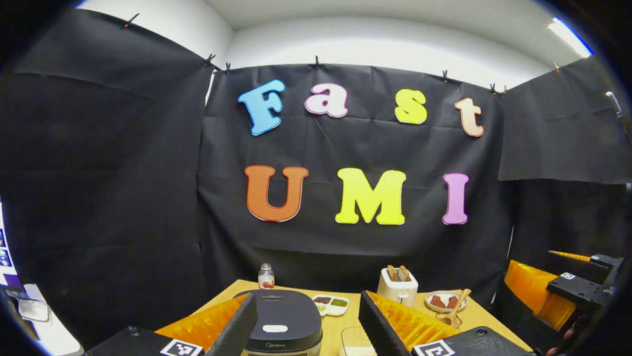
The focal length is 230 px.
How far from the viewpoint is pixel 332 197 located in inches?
42.40

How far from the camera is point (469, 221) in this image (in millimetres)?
940

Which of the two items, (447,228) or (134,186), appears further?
(447,228)

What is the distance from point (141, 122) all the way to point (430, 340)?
1.09 m

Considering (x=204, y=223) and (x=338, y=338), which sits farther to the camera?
(x=204, y=223)

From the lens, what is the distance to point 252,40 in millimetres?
1401

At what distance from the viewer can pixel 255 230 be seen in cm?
106.1

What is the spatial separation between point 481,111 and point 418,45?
25.47 inches

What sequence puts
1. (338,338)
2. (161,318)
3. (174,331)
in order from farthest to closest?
(161,318)
(338,338)
(174,331)

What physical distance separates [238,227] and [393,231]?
30.36 inches

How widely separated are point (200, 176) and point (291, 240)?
607 millimetres

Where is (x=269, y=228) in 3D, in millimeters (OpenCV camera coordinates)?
(-234, 283, 1067)

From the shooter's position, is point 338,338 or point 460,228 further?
point 460,228

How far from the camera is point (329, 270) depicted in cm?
99.4

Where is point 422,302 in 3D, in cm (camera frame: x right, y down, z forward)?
(44.5, 56.9, 71.2)

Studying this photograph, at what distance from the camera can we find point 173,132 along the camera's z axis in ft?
2.94

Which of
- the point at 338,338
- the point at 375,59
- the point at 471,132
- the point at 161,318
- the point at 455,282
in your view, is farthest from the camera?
the point at 375,59

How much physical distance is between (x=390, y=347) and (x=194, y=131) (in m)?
1.23

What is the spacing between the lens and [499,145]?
948mm

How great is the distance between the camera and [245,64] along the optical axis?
1.30 metres

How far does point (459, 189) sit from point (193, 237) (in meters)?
1.39

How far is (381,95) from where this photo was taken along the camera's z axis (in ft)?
3.64

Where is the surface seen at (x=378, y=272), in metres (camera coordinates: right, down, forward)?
(0.307, 0.519, 0.969)
